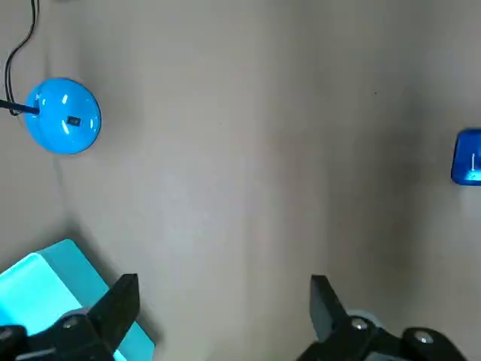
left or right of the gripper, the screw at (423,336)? right
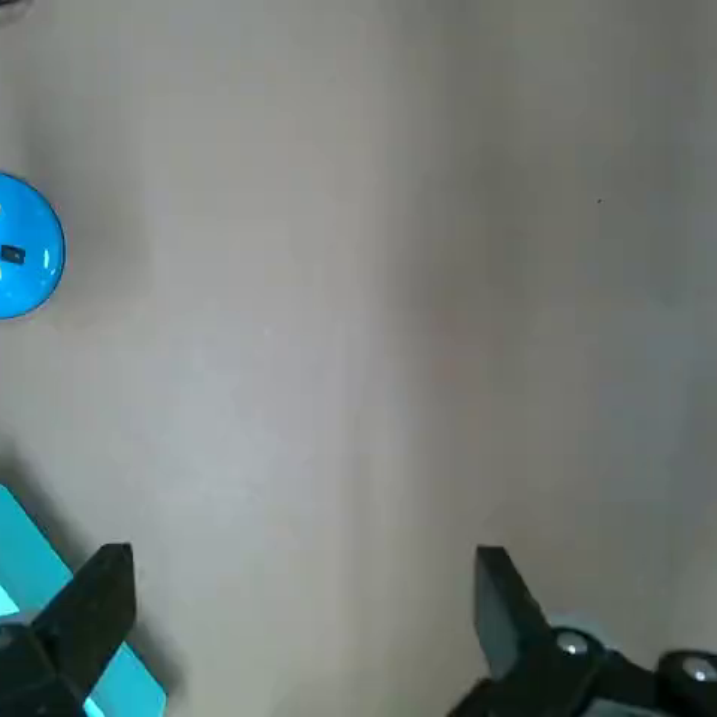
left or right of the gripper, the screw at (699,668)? right
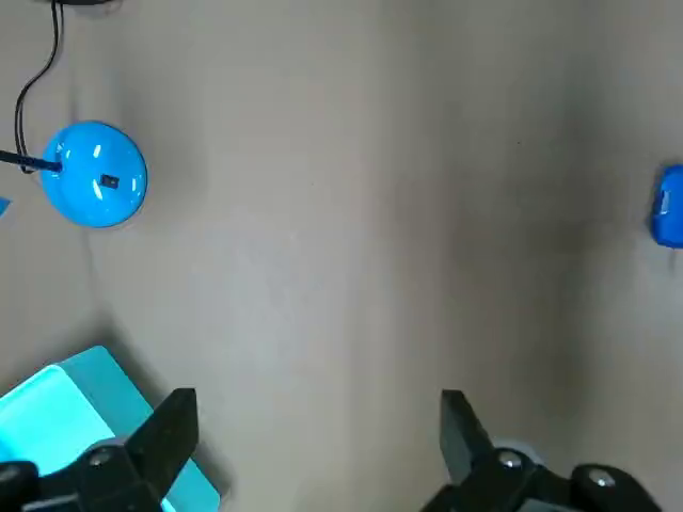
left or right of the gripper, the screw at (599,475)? right
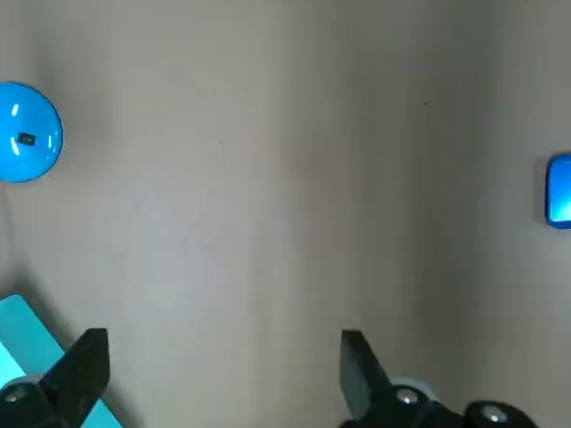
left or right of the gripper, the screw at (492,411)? right
